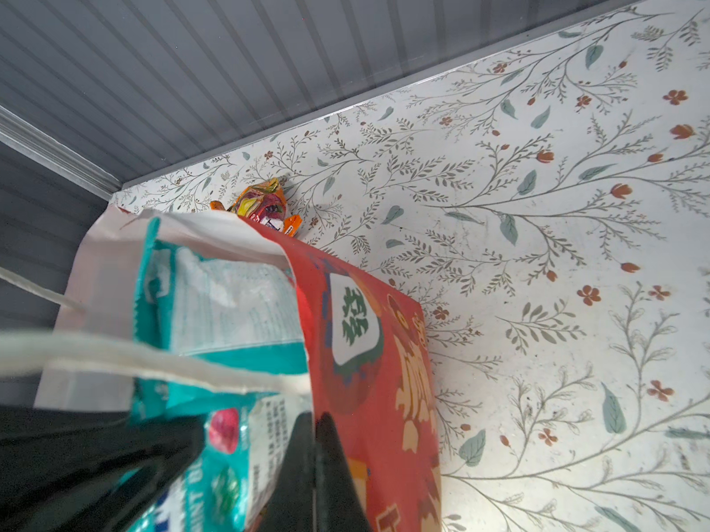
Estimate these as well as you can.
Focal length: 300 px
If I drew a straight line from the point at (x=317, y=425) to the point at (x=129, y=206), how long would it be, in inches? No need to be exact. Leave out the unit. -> 31
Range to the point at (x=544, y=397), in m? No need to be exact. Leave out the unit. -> 0.29
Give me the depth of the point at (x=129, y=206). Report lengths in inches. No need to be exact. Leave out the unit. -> 25
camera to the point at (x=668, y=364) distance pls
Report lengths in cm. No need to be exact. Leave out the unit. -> 28
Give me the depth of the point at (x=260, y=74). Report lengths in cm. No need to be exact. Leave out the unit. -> 49
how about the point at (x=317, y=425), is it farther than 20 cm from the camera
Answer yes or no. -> No.
